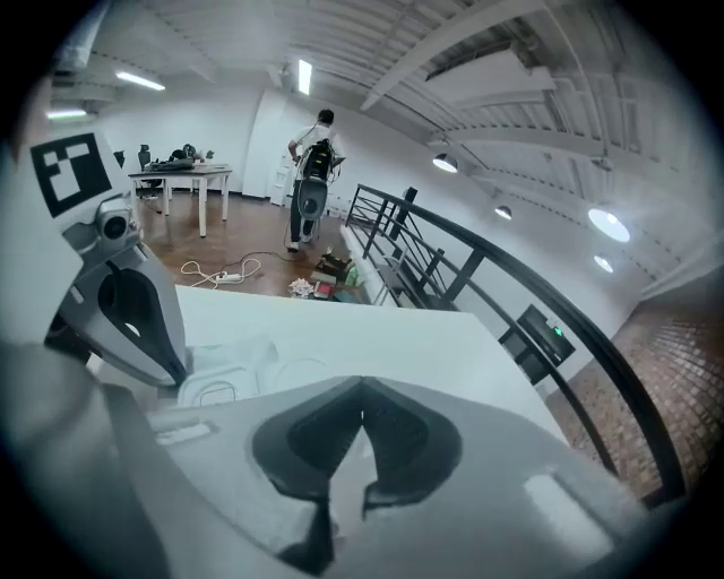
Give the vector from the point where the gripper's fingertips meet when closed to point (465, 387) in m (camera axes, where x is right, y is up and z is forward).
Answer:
(0.190, -0.120, 0.147)

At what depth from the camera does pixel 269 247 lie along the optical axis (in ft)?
7.306

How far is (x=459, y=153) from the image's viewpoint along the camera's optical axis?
3.678 meters

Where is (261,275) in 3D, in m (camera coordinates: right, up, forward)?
(-1.134, 0.166, 1.769)

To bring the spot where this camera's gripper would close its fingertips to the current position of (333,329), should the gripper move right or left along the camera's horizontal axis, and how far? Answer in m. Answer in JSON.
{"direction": "left", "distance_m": 0.039}

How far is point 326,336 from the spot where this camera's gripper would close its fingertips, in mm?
152

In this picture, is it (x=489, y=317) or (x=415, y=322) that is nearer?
(x=415, y=322)

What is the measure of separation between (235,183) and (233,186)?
0.265ft

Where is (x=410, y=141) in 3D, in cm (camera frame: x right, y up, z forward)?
(120.8, 375.3, 344.8)

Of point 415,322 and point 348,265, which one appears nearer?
point 415,322

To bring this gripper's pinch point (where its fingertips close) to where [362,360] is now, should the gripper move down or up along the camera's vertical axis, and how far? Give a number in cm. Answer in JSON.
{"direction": "down", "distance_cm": 4.9}

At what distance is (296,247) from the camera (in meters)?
2.318

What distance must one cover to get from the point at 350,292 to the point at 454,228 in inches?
49.22

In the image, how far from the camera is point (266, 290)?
1.628 metres

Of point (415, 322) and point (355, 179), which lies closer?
point (415, 322)

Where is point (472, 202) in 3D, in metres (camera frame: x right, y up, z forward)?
(3.718, 2.948, 4.841)

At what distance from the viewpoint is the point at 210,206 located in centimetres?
263.0

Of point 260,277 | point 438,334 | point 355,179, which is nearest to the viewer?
point 438,334

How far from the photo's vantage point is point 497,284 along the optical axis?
4909 millimetres

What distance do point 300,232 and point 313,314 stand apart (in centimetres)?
231.7

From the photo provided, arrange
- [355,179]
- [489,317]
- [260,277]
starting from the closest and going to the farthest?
1. [260,277]
2. [355,179]
3. [489,317]

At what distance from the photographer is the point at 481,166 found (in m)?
3.841

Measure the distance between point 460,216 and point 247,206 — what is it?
621.7 centimetres

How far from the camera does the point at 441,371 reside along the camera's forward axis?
268 millimetres

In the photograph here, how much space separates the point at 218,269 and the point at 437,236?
529.7 centimetres

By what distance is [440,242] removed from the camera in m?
5.007

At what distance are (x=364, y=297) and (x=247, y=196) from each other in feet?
13.174
